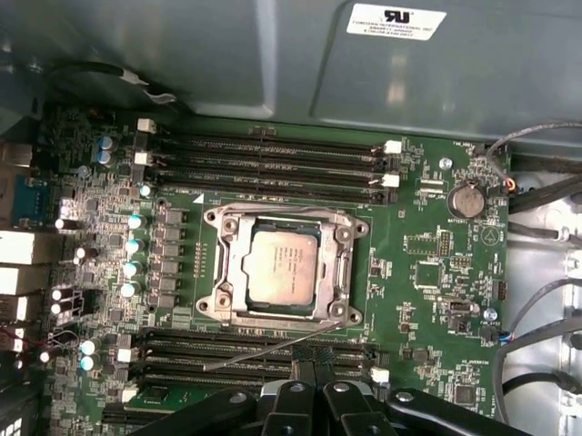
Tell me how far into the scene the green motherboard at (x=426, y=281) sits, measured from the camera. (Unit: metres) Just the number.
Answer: 0.228
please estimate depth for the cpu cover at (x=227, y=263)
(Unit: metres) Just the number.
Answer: 0.220
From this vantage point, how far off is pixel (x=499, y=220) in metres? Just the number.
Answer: 0.232
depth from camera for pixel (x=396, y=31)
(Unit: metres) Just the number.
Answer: 0.126
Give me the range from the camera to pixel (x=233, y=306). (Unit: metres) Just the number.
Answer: 0.217
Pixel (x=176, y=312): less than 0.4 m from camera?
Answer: Yes
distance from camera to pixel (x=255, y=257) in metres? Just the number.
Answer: 0.217
